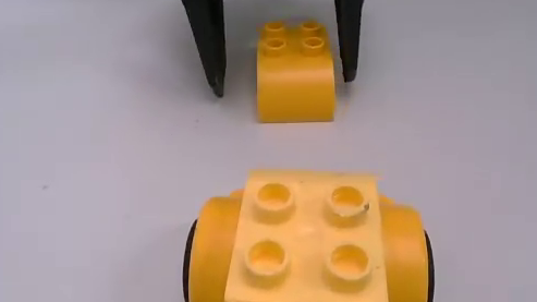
Question: Ignore everything else; how wide is the yellow block at (295, 88)? Give it in centimetres.
Answer: Approx. 3.2 centimeters.

Question: How far apart, point to point, are the car at (309, 252) and the yellow block at (295, 88)? Give it in centimetres.
Answer: Approx. 10.3 centimeters.

Question: Which of the car at (309, 252) and the yellow block at (295, 88) is the camera farther from?
Answer: The yellow block.

